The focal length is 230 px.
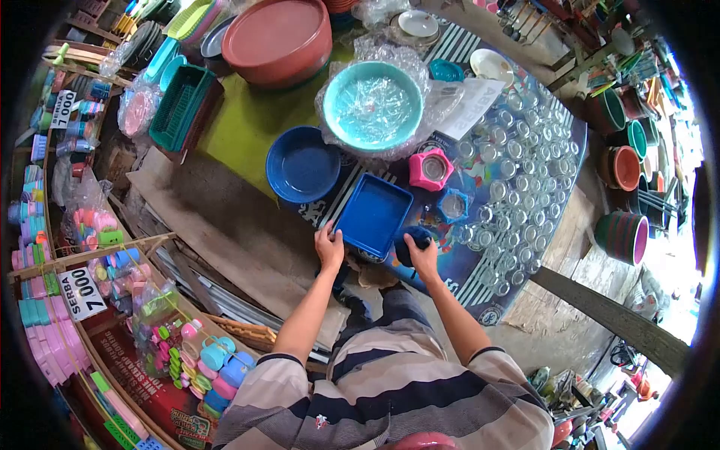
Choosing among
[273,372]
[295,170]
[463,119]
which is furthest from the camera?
[295,170]

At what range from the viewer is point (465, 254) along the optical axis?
0.79 metres

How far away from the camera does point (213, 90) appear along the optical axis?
0.77 metres

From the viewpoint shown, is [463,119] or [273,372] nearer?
[273,372]

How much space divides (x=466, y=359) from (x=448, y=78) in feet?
3.00

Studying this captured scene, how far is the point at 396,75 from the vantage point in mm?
620

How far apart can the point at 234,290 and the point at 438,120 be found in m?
1.44

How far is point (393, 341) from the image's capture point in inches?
19.95

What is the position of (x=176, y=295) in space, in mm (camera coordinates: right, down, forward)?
(-882, 373, 816)

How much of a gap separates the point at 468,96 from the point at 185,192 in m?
1.93

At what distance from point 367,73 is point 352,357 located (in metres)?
0.81

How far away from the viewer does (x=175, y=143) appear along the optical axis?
71.0 cm

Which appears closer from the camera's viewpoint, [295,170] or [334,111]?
[334,111]

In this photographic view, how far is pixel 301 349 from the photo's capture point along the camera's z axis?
0.40m

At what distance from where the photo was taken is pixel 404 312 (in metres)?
0.64

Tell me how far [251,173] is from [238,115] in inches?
11.50

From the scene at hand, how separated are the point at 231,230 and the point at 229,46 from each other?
126.0 centimetres

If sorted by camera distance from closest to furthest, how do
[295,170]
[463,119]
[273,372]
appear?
[273,372] < [463,119] < [295,170]

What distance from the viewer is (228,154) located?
2.765 ft

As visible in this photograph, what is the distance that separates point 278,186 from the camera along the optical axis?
0.76 metres

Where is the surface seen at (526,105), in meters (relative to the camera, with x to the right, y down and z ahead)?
(0.645, -0.434, 0.631)

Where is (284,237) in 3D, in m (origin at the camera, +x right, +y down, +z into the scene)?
(-0.491, 0.125, 1.489)
